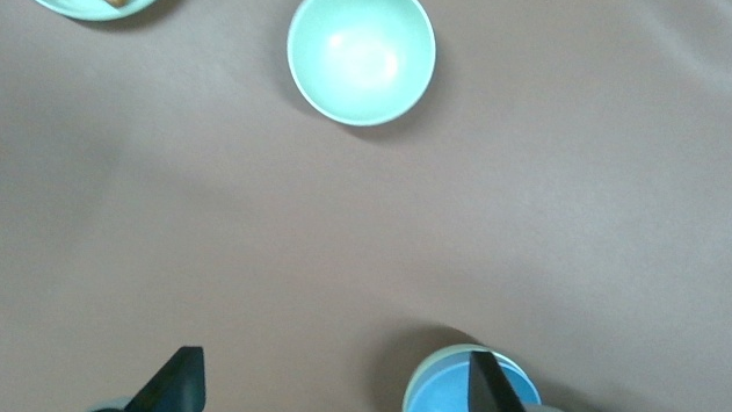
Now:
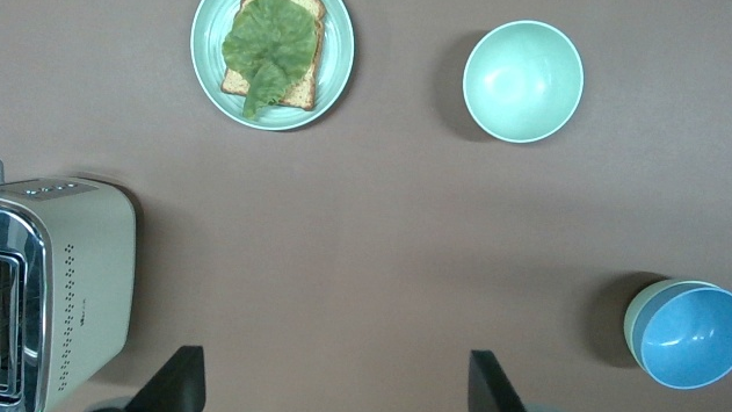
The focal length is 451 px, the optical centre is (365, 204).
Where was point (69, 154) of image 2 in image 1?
out of view
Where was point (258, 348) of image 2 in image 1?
out of view
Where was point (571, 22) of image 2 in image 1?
[452, 14]
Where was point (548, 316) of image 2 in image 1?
[331, 347]
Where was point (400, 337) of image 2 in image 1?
[151, 318]
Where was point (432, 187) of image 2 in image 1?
[239, 150]
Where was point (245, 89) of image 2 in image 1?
out of view
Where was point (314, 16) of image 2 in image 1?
out of view
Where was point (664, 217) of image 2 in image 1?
[493, 273]
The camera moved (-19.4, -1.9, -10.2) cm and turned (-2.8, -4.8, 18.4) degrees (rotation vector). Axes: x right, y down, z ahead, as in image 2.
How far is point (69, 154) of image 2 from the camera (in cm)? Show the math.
Same point in image 1: out of view, so can't triangulate
Depth ≈ 59.7 cm
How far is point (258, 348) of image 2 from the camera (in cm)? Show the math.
Same point in image 1: out of view, so can't triangulate
Depth ≈ 62.9 cm
